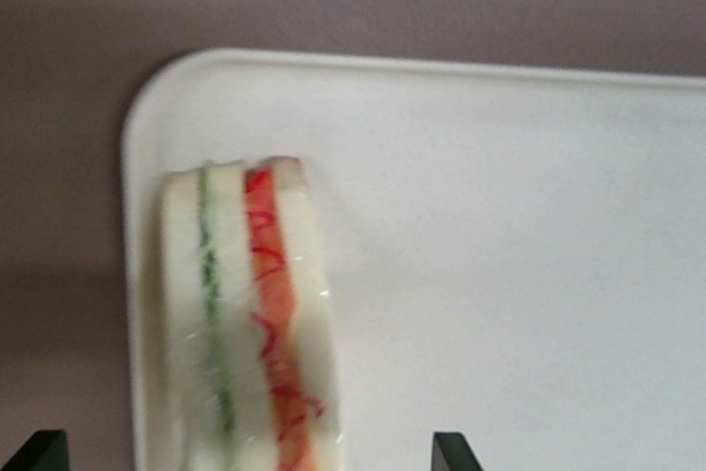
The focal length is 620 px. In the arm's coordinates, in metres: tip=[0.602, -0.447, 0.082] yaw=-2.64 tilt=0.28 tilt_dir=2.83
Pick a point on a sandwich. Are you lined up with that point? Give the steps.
Sandwich: pixel (259, 394)
Going straight down, the gripper lands at: (249, 411)
Offset right in the image ≈ 0.003 m
Offset up in the image ≈ 0.003 m
Image right, in the arm's axes = (cos(yaw), sin(yaw)) = (cos(-2.64), sin(-2.64)) = (-0.877, -0.481)
Image up, in the arm's axes = (-sin(yaw), cos(yaw)) = (0.481, -0.877)
Move = offset right × image right + offset up × image up = 0.003 × (-0.877, -0.481) + 0.003 × (0.481, -0.877) = (-0.001, -0.004) m
Goal = tip + move = (0.602, -0.447) + (-0.001, -0.004) = (0.601, -0.451) m
Length of the move = √((-0.001)² + (-0.004)²) = 0.004 m
Lined up (within 0.02 m)? 0.004 < 0.02, so yes
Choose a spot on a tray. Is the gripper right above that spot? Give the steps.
Tray: pixel (551, 314)
Going straight down, the gripper lands at: (249, 411)
Offset right in the image ≈ 0.143 m
Offset up in the image ≈ -0.022 m, ignoring height (the point only appears above the landing spot because of the viewpoint)
Image right, in the arm's axes = (cos(yaw), sin(yaw)) = (cos(-2.64), sin(-2.64)) = (-0.877, -0.481)
Image up, in the arm's axes = (-sin(yaw), cos(yaw)) = (0.481, -0.877)
Move = offset right × image right + offset up × image up = 0.143 × (-0.877, -0.481) + (-0.022) × (0.481, -0.877) = (-0.136, -0.049) m
Goal = tip + move = (0.602, -0.447) + (-0.136, -0.049) = (0.466, -0.496) m
Length of the move = √((-0.136)² + (-0.049)²) = 0.145 m
Lined up (within 0.02 m)? 0.145 ≥ 0.02, so no
